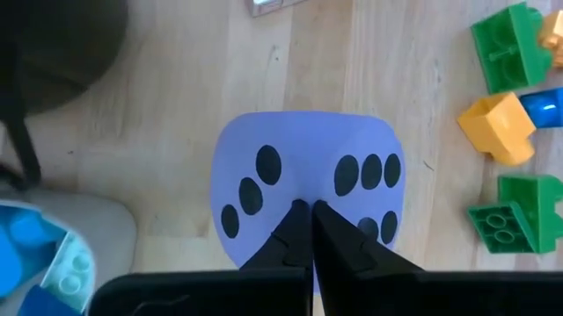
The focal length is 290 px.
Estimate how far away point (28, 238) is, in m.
0.171
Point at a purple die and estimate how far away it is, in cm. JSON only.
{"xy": [310, 156], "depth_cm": 11.6}
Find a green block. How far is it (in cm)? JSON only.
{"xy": [515, 60], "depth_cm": 22.2}
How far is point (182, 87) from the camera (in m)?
0.205
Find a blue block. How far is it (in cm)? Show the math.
Location: (542, 104)
Opposite edges: (540, 91), (543, 128)
Size in the image = √((543 - 540)² + (128 - 91)²) = 37 px
True size ≈ 3.1 cm
Depth = focal length × true size / size in the image = 290 × 3.1 / 37 = 24.3 cm
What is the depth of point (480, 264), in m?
0.260
